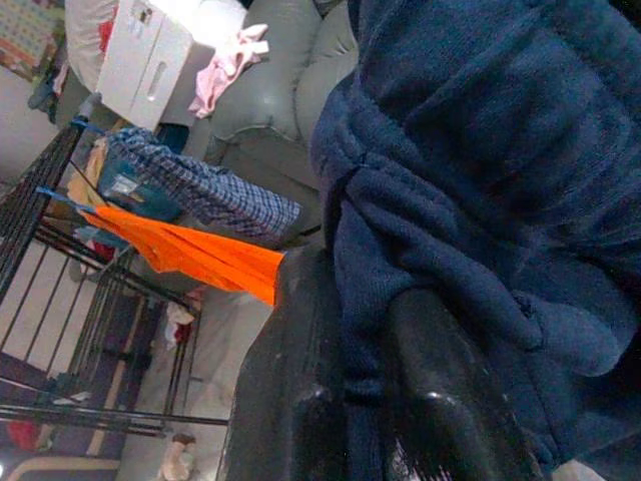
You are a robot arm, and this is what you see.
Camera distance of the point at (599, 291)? The point at (599, 291) sits about 9.9 cm away.
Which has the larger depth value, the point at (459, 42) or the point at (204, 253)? The point at (204, 253), I'd say.
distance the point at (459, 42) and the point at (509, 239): Around 4.4 cm, point to point.
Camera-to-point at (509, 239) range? Depth: 8.8 cm.
